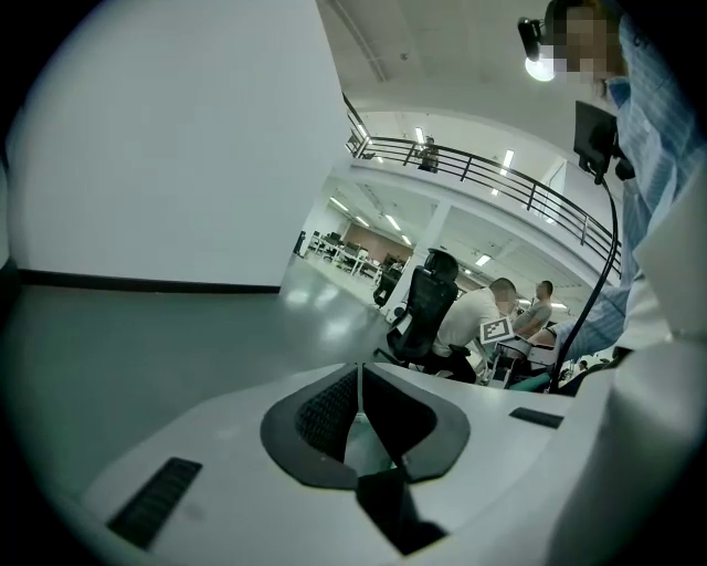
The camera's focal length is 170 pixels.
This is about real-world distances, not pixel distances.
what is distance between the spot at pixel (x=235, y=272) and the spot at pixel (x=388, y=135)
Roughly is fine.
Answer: 7.3 meters
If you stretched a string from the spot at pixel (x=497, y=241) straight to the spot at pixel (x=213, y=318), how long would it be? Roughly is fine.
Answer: 5.2 meters
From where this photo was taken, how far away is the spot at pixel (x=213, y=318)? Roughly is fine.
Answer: 1.1 meters
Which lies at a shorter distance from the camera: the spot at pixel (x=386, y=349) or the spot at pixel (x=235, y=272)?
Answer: the spot at pixel (x=235, y=272)
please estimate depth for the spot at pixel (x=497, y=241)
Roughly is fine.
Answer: 3.2 meters
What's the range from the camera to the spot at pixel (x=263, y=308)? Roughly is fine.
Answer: 1.6 meters
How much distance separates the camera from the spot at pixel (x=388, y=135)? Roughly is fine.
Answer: 5.2 meters
